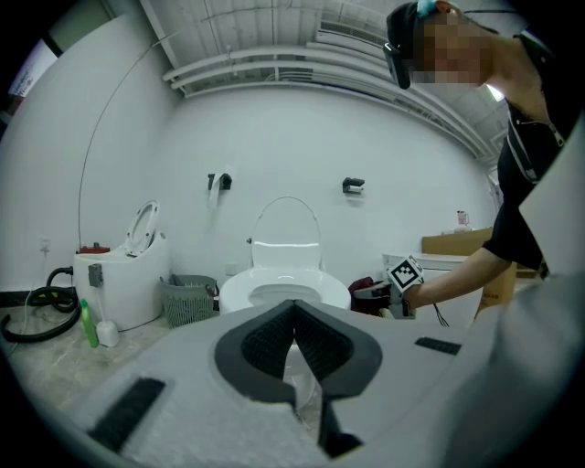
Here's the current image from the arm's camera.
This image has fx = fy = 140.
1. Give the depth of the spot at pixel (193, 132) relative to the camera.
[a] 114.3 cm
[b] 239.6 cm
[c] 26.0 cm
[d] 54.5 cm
a
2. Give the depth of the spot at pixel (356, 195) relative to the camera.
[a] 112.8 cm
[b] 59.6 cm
a
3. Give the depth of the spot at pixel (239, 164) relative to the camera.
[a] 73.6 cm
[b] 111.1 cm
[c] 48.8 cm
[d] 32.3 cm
b
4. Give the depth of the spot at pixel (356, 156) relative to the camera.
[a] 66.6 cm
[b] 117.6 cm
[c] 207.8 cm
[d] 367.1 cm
b
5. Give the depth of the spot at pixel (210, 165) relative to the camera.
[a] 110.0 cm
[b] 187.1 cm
a
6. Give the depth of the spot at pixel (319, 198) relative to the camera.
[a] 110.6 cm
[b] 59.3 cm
a
